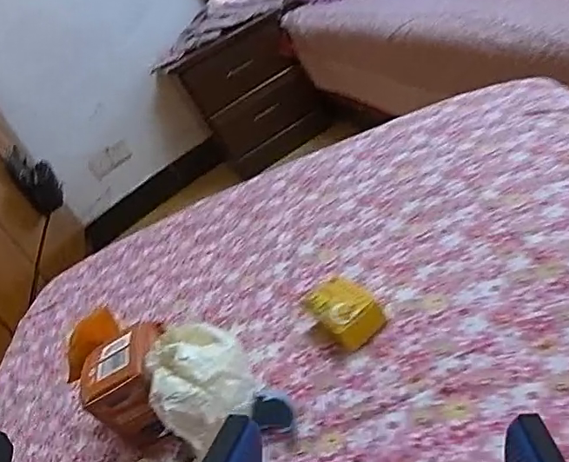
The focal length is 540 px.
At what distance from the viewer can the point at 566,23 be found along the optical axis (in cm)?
75.4

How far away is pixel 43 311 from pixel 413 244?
1.317ft

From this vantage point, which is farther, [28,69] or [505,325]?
[28,69]

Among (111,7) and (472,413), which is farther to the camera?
(111,7)

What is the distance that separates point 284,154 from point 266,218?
1588 mm

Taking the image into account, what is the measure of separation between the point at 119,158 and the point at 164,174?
20.6 cm

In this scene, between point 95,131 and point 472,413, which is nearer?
point 472,413

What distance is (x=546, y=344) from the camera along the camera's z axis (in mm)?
205

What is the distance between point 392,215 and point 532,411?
0.178 m

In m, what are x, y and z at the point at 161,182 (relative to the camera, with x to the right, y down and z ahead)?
(-0.521, -0.207, 2.204)

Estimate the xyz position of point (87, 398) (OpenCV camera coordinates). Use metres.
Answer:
(-0.108, 0.085, 0.262)

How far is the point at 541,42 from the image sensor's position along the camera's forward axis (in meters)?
0.770

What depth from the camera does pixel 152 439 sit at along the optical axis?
0.921 ft

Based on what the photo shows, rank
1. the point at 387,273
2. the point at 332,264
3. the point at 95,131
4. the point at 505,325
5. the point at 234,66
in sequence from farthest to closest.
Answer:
the point at 95,131 → the point at 234,66 → the point at 332,264 → the point at 387,273 → the point at 505,325

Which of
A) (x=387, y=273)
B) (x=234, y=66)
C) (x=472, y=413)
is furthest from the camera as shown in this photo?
(x=234, y=66)

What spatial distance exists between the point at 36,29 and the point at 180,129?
749 millimetres

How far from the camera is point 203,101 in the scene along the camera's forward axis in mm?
1838

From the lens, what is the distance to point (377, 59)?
132.4 centimetres

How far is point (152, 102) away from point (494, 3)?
1464 mm

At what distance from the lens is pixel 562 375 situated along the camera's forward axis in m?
0.189

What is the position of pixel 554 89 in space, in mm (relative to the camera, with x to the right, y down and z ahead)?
(210, -119, 378)

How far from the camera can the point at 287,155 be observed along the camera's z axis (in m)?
1.986

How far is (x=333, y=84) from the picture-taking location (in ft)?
5.597
